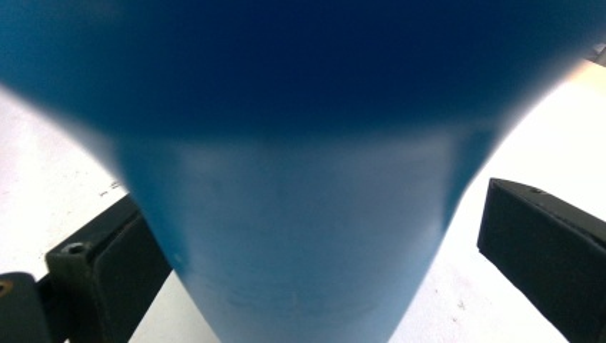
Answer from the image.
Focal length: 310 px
please estimate depth for the spot at pixel [602, 227]
[millimeters] Reply in plain English.
I'd say 66 mm.
Need depth of the spot at pixel [105, 180] from the camera. [millimeters] Reply in plain English.
It's roughly 205 mm from the lens.
So how far away from us is the spot at pixel [65, 160] in this picture in millimeters? Reply in plain English.
I'd estimate 217 mm.
